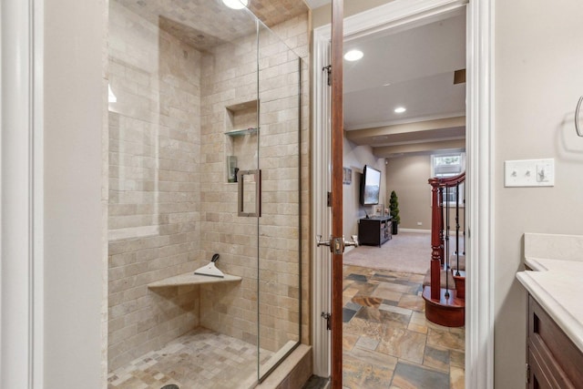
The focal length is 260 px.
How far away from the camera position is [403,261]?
15.2 feet

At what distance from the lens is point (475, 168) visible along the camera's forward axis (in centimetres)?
130

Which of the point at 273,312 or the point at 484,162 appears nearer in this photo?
the point at 484,162

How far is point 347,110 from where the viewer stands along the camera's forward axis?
4.52 m

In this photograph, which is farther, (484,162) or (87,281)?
(484,162)

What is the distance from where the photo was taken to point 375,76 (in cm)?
306

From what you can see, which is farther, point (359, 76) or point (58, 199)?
point (359, 76)

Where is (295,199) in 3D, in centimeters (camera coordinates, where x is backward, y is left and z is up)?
(-183, -3, -3)

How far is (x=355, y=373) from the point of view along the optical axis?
175cm

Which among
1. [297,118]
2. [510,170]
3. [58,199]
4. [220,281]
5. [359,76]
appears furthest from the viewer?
[359,76]

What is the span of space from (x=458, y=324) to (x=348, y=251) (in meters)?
3.02

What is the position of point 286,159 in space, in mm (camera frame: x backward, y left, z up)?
(-1863, 36, 248)

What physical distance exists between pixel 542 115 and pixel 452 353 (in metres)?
1.73

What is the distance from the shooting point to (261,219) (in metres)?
2.01

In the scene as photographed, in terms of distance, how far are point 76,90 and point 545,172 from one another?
1.73 metres

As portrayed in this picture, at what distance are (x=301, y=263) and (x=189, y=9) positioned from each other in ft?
6.56

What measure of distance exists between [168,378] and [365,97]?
3996mm

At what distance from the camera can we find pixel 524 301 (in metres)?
1.23

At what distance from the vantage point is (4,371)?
39cm

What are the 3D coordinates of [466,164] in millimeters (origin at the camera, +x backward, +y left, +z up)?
(-1366, -920, 158)

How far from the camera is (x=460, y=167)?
8094 millimetres

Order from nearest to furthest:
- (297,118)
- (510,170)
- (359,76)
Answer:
(510,170) < (297,118) < (359,76)

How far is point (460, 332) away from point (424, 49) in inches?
102
